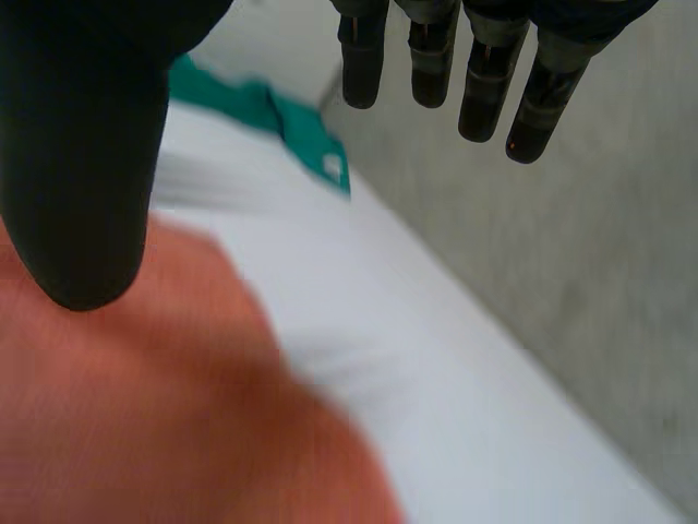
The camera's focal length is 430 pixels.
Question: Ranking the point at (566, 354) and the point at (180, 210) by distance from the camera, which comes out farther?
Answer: the point at (566, 354)

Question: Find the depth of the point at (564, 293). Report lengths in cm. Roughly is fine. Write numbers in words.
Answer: sixty centimetres

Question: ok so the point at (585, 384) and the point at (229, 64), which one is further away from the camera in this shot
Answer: the point at (229, 64)

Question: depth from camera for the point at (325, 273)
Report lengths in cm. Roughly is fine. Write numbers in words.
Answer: forty-six centimetres

